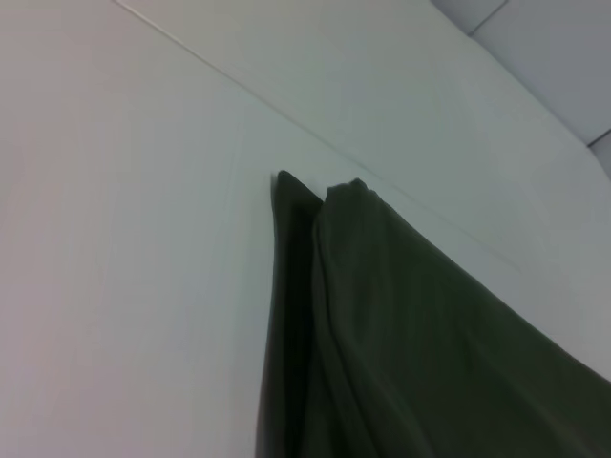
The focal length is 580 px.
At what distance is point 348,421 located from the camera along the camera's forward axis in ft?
0.765

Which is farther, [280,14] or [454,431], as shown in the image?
[280,14]

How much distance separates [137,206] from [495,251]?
0.322m

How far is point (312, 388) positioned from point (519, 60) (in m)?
0.889

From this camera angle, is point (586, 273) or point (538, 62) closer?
point (586, 273)

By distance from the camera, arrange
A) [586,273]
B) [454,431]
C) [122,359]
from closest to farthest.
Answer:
[122,359] < [454,431] < [586,273]

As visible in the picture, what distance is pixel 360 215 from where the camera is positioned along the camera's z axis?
0.336 m

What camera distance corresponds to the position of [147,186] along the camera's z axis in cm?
23.8

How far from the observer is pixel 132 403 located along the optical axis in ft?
0.588

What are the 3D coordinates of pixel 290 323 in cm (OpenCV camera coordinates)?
(-0.4, 3.9, 24.7)

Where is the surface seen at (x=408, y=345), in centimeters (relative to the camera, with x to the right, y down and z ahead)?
(5.5, 5.7, 29.3)

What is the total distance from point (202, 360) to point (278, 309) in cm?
5.0

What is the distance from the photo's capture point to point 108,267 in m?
0.202

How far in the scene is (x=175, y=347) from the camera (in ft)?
0.661

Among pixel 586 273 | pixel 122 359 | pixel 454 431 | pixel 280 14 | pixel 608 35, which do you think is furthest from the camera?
pixel 608 35

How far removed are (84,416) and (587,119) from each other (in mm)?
1098

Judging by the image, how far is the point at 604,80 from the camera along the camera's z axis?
3.293 feet

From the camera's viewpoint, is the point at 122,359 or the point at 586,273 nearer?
the point at 122,359

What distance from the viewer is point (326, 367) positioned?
9.51 inches

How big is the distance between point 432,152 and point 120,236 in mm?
349

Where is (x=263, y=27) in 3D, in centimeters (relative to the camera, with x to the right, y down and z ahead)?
(-2.5, -14.5, 41.2)

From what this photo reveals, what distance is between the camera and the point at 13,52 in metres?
0.231
